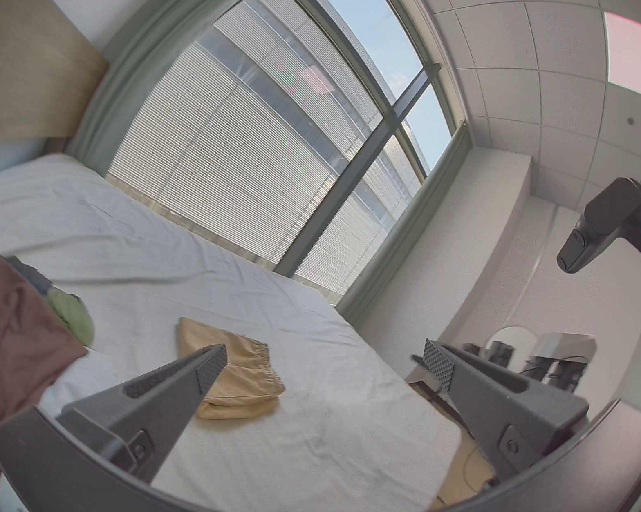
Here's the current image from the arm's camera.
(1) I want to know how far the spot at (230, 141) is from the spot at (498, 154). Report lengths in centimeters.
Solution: 292
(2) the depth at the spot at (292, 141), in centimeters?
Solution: 131
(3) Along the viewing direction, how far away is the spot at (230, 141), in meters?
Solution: 1.10
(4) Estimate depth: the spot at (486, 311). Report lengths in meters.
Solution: 2.13
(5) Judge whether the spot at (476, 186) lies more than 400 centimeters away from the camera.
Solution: no
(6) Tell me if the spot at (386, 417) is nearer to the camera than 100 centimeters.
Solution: yes
